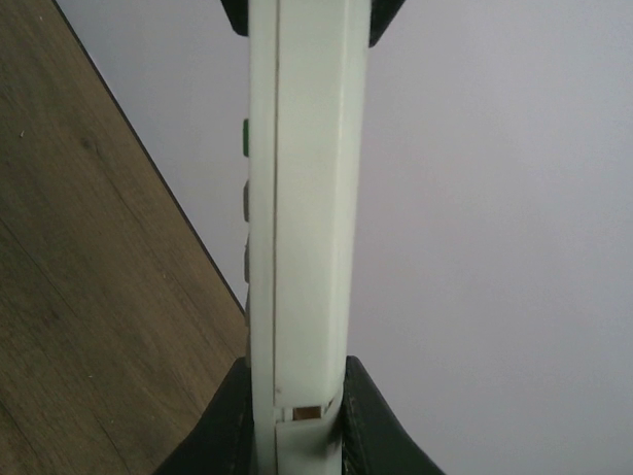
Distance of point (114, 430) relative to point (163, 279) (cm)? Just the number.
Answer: 16.1
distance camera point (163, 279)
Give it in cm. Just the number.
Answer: 41.4
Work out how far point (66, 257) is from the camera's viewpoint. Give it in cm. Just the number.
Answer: 31.3
